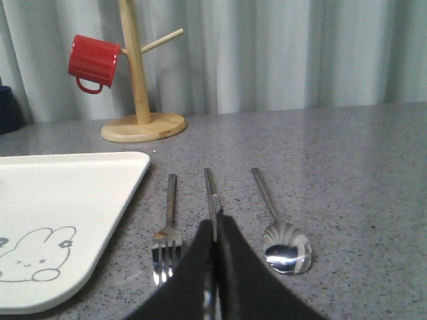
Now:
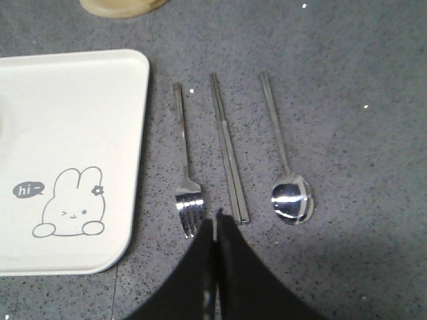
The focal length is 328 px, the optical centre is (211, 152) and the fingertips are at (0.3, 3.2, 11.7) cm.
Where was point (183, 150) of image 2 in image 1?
[168, 212]
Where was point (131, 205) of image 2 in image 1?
[97, 253]
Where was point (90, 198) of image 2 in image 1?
[54, 250]
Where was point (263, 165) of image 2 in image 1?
[254, 226]
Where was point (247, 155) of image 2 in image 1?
[237, 219]
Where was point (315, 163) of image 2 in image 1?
[311, 225]
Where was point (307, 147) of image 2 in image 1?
[301, 214]
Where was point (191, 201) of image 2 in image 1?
[168, 242]
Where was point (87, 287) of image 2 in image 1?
out of view
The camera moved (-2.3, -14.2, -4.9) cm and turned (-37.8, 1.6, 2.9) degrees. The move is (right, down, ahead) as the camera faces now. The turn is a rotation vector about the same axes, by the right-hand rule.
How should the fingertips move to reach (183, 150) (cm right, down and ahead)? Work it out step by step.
Same point in image 1: (168, 212)
Lens distortion: small
Corrected for the turn = (168, 212) rotated by (37.8, -1.6, -2.9) degrees = (151, -16)
Disparity in y = -16 − 150 = -166 px
Pixels from centre = -16 − 152 = -168 px
Depth = (focal length × move down − pixels from centre × move ahead) / disparity = (328 × (-14.2) − (-168) × (-4.9)) / (-166) = (-4657.6 − 823.2) / (-166) = -5480.8 / (-166) = 33.0 cm
Right of the camera = (x − centre x) × depth / focal length = (183 − 211) × 33.0 / 328 = -2.8 cm
Down from the camera = (y − centre y) × depth / focal length = (150 − 152) × 33.0 / 328 = -0.2 cm
From the fingertips = (right, down, depth) − fingertips = (-2.8, -0.2, 33.0) − (0.3, 3.2, 11.7) = (-3.1, -3.4, 21.3) cm
If I closed now, would that point be between the fingertips? no
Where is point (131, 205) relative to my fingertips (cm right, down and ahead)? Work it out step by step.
Same point in image 1: (97, 253)
Lens distortion: small
Corrected for the turn = (97, 253) rotated by (37.8, -1.6, -2.9) degrees = (84, 34)
Disparity in y = 34 − 205 = -171 px
Pixels from centre = 34 − 152 = -118 px
Depth = (focal length × move down − pixels from centre × move ahead) / disparity = (328 × (-14.2) − (-118) × (-4.9)) / (-171) = (-4657.6 − 578.2) / (-171) = -5235.8 / (-171) = 30.6 cm
Right of the camera = (x − centre x) × depth / focal length = (131 − 211) × 30.6 / 328 = -7.5 cm
Down from the camera = (y − centre y) × depth / focal length = (205 − 152) × 30.6 / 328 = 4.9 cm
From the fingertips = (right, down, depth) − fingertips = (-7.5, 4.9, 30.6) − (0.3, 3.2, 11.7) = (-7.8, 1.7, 18.9) cm
If I closed now, would that point be between the fingertips? no
